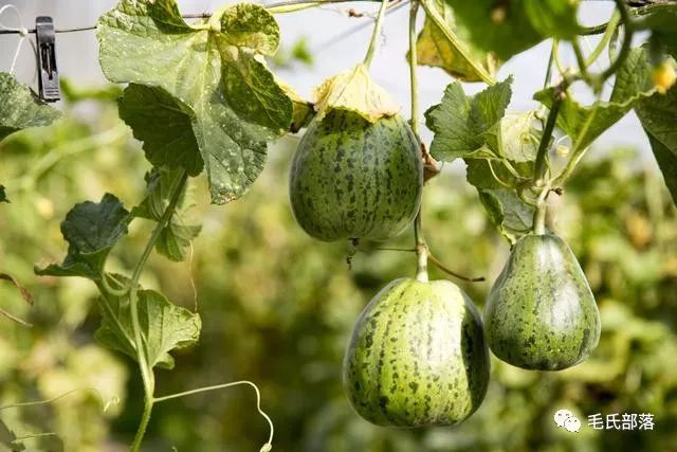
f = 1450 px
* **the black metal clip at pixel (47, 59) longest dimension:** 6.5 centimeters
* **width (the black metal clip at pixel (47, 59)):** 1.3 centimeters
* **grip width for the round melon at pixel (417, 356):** 11.9 centimeters
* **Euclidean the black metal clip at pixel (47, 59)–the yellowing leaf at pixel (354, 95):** 23.8 centimeters
